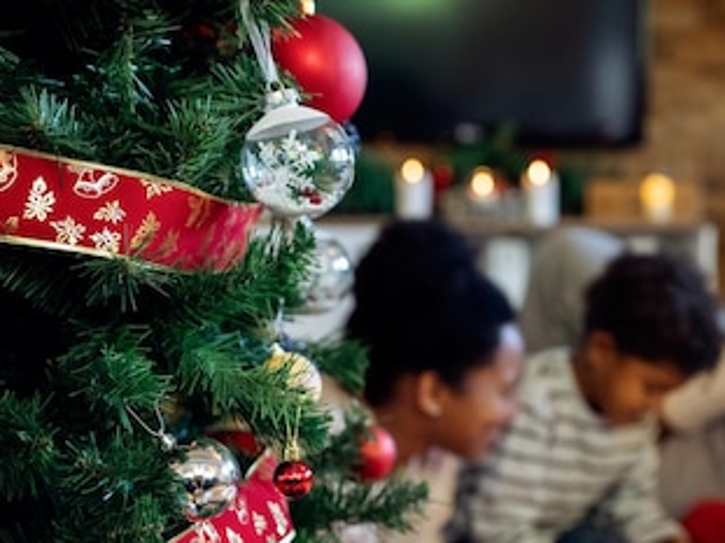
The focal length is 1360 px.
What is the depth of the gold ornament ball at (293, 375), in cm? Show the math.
Edge pixels: (267, 357), (322, 390)
Actual size ~ 4.6 cm
Apparent size = sqrt((322 - 267)**2 + (390 - 357)**2) = 64 px
Distance from the camera = focal length * actual size / apparent size = 1360 * 4.6 / 64 = 97.7 cm
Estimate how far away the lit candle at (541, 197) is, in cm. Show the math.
Edge pixels: (539, 158), (543, 227)
Actual size ~ 17.9 cm
Apparent size = sqrt((543 - 539)**2 + (227 - 158)**2) = 69 px
Distance from the camera = focal length * actual size / apparent size = 1360 * 17.9 / 69 = 352.8 cm
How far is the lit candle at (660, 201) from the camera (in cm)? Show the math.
Edge pixels: (657, 172), (657, 223)
Actual size ~ 13.5 cm
Apparent size = 223 - 172 = 51 px
Distance from the camera = focal length * actual size / apparent size = 1360 * 13.5 / 51 = 360.0 cm
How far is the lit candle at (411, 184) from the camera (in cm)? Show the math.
Edge pixels: (413, 157), (415, 219)
Actual size ~ 15.7 cm
Apparent size = sqrt((415 - 413)**2 + (219 - 157)**2) = 62 px
Distance from the camera = focal length * actual size / apparent size = 1360 * 15.7 / 62 = 344.4 cm
